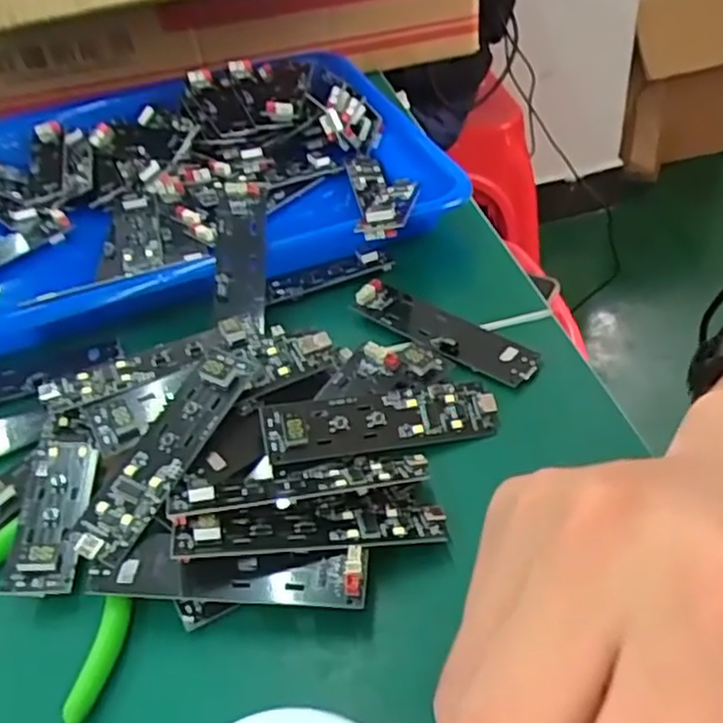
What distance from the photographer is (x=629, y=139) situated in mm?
1728

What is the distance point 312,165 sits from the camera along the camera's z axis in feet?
1.484

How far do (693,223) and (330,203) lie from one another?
5.680 ft

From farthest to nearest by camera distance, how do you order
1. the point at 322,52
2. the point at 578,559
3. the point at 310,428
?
the point at 322,52
the point at 310,428
the point at 578,559

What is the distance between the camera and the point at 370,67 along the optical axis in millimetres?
585

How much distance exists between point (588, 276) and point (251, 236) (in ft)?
4.669

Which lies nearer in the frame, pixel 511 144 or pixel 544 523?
pixel 544 523

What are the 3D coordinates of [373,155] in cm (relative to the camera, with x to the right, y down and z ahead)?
(0.7, -12.9, 46.6)

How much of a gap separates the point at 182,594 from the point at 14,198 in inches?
12.39

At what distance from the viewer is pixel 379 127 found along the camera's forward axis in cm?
46.3

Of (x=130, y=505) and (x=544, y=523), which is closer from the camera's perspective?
(x=544, y=523)

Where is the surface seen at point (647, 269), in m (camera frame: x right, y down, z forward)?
(0.723, -0.232, 1.884)

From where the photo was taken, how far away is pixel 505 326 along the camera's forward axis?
34.5cm

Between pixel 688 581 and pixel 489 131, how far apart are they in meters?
0.965

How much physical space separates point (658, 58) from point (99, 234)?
57.53 inches

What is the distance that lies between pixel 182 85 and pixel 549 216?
1.342 m

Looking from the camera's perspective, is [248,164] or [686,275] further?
[686,275]

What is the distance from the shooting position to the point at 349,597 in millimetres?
238

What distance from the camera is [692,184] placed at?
1.926 meters

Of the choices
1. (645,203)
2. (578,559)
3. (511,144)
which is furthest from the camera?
(645,203)

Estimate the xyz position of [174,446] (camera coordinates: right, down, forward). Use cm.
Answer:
(-6.9, 3.1, 27.5)

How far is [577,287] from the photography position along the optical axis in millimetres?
1674

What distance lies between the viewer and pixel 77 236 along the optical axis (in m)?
0.441
